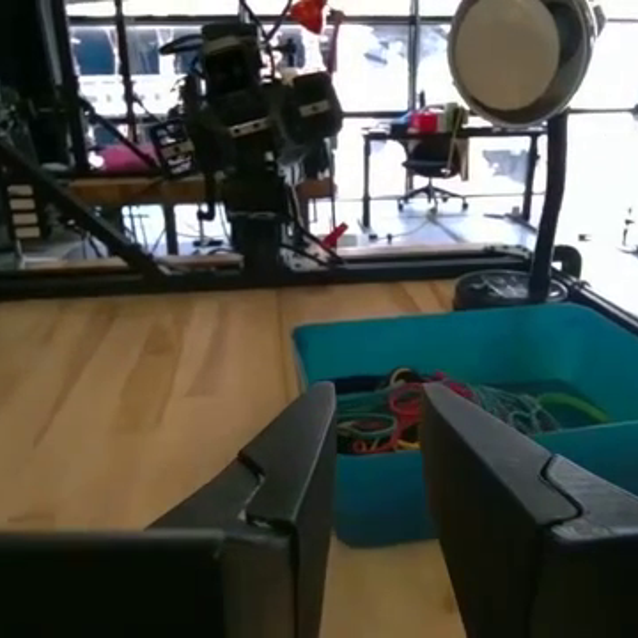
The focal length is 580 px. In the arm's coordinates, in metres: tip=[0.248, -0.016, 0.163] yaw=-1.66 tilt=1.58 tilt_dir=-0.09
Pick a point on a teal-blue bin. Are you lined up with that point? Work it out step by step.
Teal-blue bin: pixel (536, 344)
Where the gripper would land, going straight down: below the picture
Offset right in the picture ≈ 0.159 m
Offset up in the picture ≈ 0.370 m
Picture right, in the arm's axes = (cos(yaw), sin(yaw)) = (cos(-1.66), sin(-1.66)) = (-0.089, -0.996)
Picture up, in the arm's axes = (-sin(yaw), cos(yaw)) = (0.996, -0.089)
Move = offset right · picture right + offset up · picture up = 0.159 · (-0.089, -0.996) + 0.370 · (0.996, -0.089) = (0.354, -0.191) m
New position = tip + move = (0.248, -0.016) + (0.354, -0.191) = (0.602, -0.207) m
Distance to move = √(0.354² + (-0.191)²) = 0.402 m
Lined up (within 0.02 m)? 0.402 ≥ 0.02, so no
